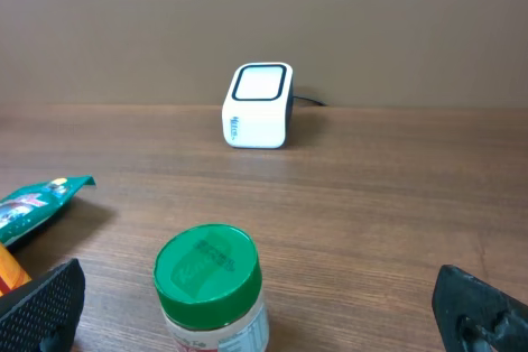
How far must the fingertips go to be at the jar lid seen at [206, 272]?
It's 13.0 cm.
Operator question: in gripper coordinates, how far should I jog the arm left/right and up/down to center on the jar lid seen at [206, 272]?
The in-plane displacement from the gripper axis to the jar lid seen at [206, 272] amounts to 3.1 cm to the left and 8.5 cm down.
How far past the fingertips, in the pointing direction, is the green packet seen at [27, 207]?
Looks like 23.6 cm.
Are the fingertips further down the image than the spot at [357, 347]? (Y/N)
N.
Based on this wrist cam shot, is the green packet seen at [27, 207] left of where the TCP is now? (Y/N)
Y
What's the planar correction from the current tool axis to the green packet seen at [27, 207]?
Move 23.7 cm to the left and 13.6 cm down.
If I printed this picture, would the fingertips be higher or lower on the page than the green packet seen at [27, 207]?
In the picture, the fingertips appear lower than the green packet seen at [27, 207].
